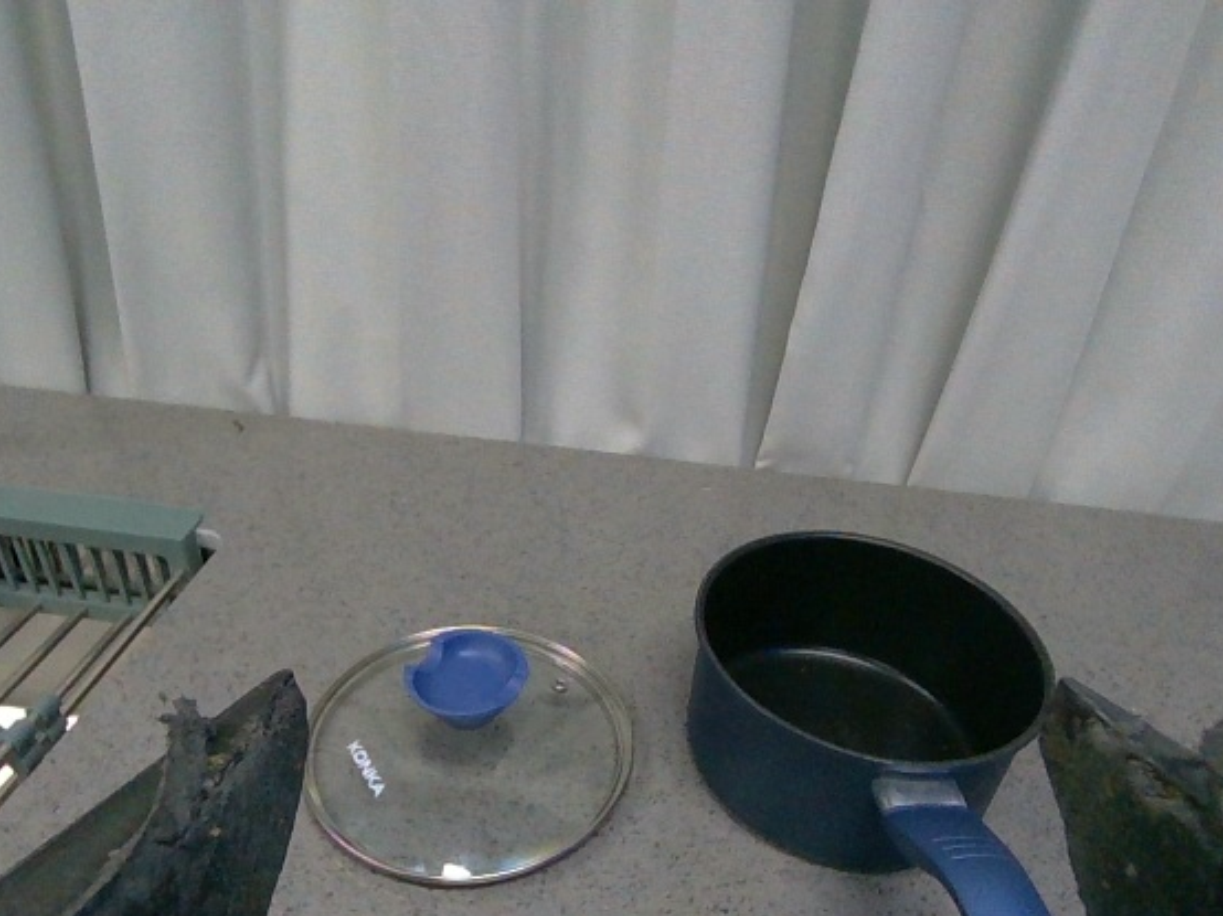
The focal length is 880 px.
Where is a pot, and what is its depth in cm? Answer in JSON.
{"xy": [868, 689], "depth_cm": 50.5}
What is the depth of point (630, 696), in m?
0.499
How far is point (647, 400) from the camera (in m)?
0.707
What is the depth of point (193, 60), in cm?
60.4
